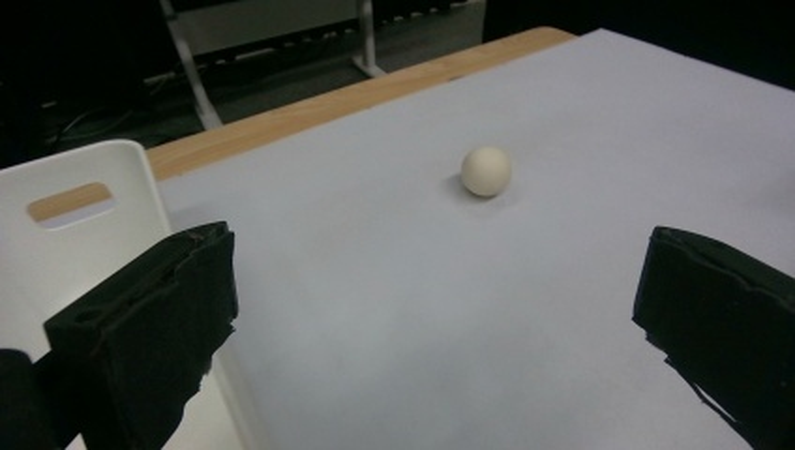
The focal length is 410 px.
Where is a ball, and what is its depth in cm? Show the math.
Pixel: (486, 169)
Endpoints: (460, 172), (510, 172)
Size in pixels = 510 − 460 = 50 px
True size ≈ 3.9 cm
Depth = focal length × true size ÷ size in pixels = 410 × 3.9 ÷ 50 = 32.0 cm
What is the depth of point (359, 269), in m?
0.281
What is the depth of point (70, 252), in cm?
25.0
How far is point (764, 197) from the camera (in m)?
0.326
